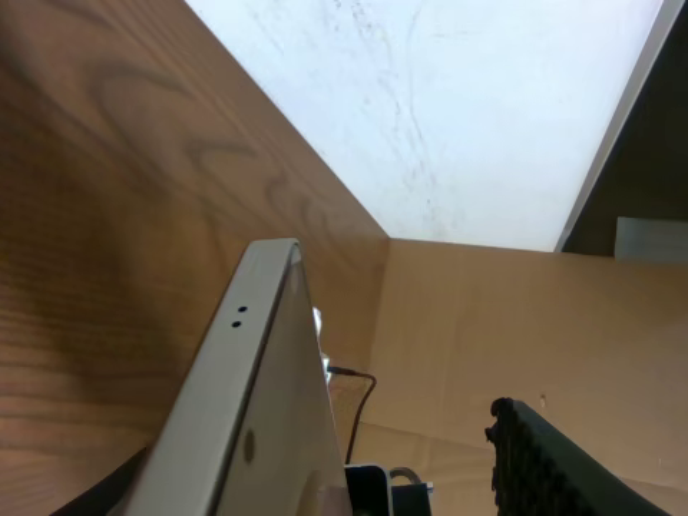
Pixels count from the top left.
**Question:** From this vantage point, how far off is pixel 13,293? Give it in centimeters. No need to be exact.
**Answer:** The depth is 29cm.

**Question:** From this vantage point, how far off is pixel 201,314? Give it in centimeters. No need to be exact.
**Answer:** The depth is 45cm.

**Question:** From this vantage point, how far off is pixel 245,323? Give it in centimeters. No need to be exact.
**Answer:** The depth is 6cm.

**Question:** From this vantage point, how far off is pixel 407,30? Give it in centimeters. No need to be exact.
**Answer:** The depth is 37cm.

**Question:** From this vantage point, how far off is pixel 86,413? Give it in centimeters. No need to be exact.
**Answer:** The depth is 34cm.

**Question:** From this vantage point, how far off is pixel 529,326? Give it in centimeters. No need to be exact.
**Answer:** The depth is 91cm.

